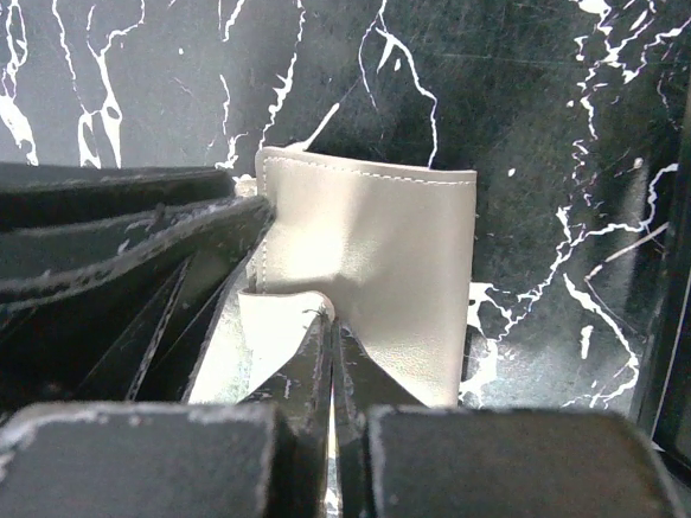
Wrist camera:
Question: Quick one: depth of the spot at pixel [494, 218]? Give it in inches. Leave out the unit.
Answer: 5.4

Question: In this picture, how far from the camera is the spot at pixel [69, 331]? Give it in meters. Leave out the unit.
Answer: 0.096

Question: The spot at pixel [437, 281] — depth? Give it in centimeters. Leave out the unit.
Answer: 14.1

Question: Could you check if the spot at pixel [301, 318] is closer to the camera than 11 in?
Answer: Yes.

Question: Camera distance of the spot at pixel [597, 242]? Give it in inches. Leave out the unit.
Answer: 5.0

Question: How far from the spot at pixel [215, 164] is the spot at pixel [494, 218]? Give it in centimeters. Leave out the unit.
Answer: 10.0

